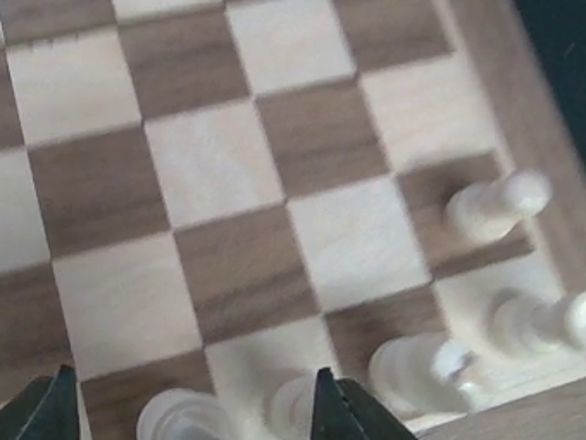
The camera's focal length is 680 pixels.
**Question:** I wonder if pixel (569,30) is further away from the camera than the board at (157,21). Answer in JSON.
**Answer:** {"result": true}

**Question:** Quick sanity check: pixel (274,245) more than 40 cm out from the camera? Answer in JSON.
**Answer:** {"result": false}

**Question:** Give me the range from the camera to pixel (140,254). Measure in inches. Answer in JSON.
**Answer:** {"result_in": 6.5}

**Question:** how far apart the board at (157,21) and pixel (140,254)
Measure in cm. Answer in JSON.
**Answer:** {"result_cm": 6.5}

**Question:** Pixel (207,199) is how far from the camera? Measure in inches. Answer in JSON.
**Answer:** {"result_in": 6.8}

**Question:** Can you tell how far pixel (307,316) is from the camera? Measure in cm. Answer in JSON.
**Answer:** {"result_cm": 17.2}

